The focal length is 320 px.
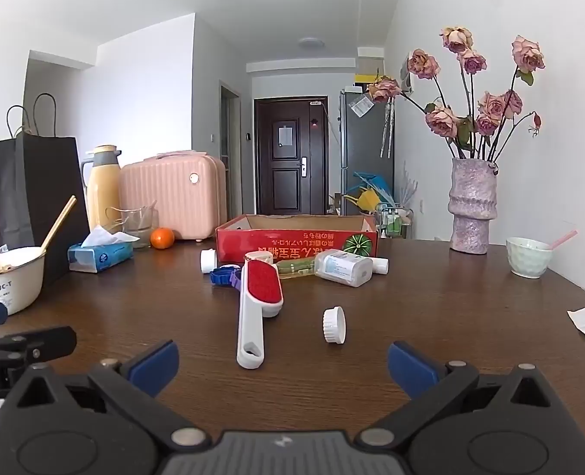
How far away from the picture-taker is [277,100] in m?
4.891

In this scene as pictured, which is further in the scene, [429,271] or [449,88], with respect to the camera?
[449,88]

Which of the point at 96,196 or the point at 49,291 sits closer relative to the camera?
the point at 49,291

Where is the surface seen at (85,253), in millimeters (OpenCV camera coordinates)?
(-446, 25, 592)

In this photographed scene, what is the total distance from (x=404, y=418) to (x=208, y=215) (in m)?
0.830

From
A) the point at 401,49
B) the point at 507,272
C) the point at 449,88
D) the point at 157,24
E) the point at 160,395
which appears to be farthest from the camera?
the point at 157,24

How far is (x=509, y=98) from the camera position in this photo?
0.574 metres

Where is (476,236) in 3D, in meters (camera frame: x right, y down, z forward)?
(0.472, -0.012, 0.728)

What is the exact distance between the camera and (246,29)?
326.1cm

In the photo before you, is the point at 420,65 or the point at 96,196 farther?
the point at 96,196

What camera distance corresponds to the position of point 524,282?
1.721 ft

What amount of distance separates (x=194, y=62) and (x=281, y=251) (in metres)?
3.046

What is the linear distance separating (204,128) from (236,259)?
3.024 meters

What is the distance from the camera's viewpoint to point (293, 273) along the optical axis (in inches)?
22.01

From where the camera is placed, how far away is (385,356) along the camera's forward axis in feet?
1.032

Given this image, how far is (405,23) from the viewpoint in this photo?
211.2 cm

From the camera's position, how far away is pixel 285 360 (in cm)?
31.4

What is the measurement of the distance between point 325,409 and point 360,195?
3001mm

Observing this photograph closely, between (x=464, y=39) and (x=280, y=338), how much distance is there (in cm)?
71.8

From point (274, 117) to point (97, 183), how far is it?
4472 mm

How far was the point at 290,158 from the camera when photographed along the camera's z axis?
5.061 m

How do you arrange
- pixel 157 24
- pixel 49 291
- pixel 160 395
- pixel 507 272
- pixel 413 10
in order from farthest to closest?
pixel 157 24 > pixel 413 10 > pixel 507 272 > pixel 49 291 > pixel 160 395

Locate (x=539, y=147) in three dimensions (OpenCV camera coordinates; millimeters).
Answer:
(676, -267, 667)
